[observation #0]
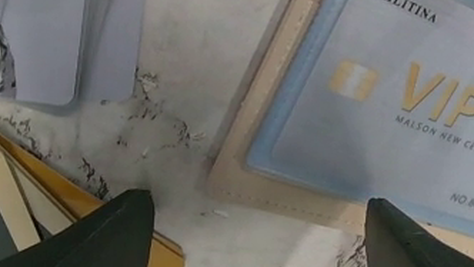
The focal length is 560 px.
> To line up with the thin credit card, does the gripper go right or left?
right
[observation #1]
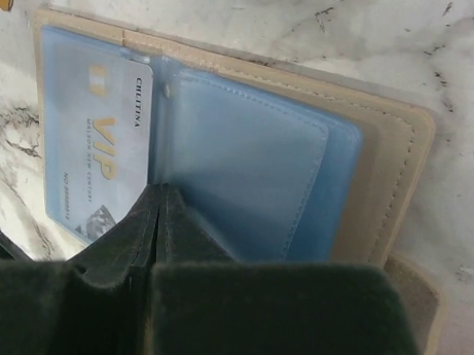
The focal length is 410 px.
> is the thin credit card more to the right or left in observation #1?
left
